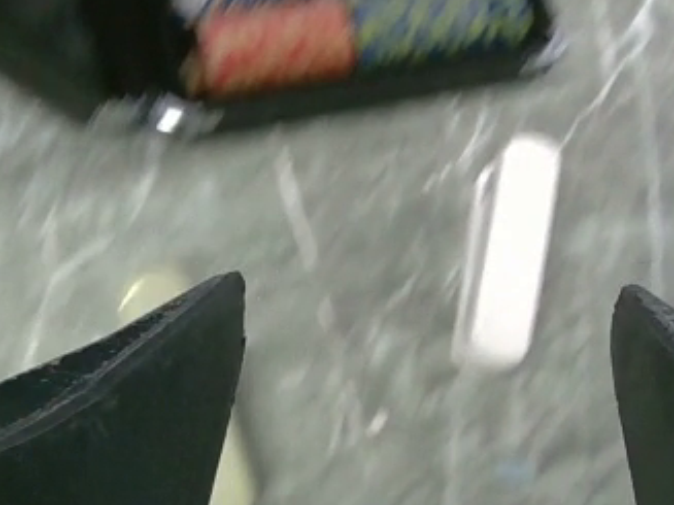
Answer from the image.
* **estimated depth of the spot at pixel [64, 246] (metres):** 0.38
* **camera depth of the spot at pixel [52, 153] (metres):** 0.39
* **d(the spot at pixel [64, 246], the spot at pixel [52, 153]) (metres):** 0.05
* **the spot at pixel [130, 110] depth (metres):** 0.35
* **estimated depth of the spot at pixel [501, 143] (metres):** 0.42
* **the spot at pixel [308, 415] camera distance (metres):** 0.37
